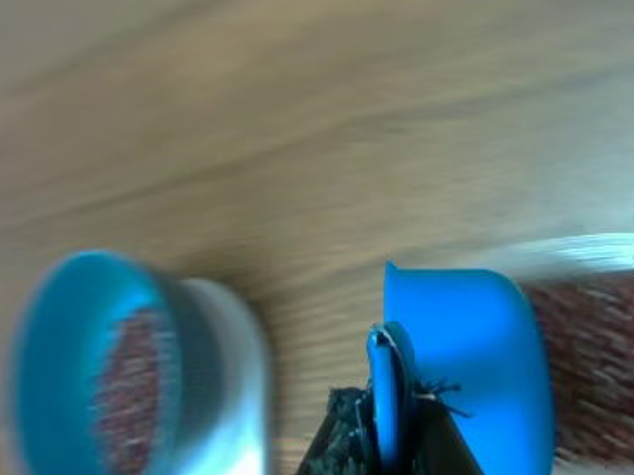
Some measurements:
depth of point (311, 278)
around 16.3 inches
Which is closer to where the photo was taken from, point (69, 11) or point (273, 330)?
point (273, 330)
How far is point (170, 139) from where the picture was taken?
around 20.9 inches
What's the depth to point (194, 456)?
around 14.9 inches
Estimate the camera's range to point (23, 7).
around 21.7 inches
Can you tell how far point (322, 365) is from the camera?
around 15.8 inches
